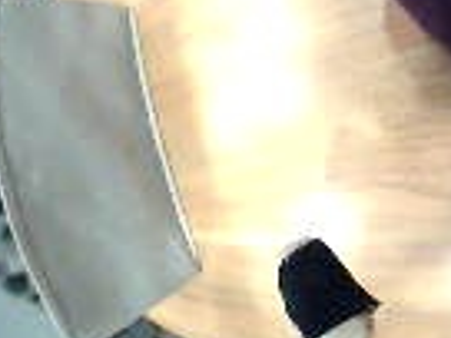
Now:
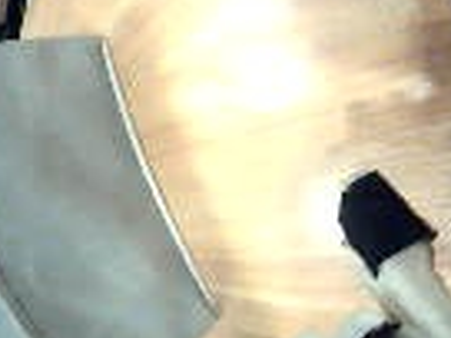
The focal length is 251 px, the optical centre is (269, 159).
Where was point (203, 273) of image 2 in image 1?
[190, 224]
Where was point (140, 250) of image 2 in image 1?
[137, 184]
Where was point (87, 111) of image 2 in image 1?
[111, 60]
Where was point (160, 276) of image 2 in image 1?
[151, 213]
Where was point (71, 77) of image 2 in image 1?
[101, 32]
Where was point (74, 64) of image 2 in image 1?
[105, 22]
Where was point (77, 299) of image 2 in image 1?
[72, 214]
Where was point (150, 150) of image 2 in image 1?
[158, 100]
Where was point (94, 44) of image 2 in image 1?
[123, 11]
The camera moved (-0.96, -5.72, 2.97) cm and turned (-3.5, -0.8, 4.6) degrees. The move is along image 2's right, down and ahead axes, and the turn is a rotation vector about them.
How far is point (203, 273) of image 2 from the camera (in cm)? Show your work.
Match in image 1: (190, 224)
Lens distortion: too large to triangulate
Estimated depth ≈ 23.2 cm
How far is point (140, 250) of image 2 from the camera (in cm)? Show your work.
Match in image 1: (137, 184)
Lens distortion: too large to triangulate
Estimated depth ≈ 19.1 cm
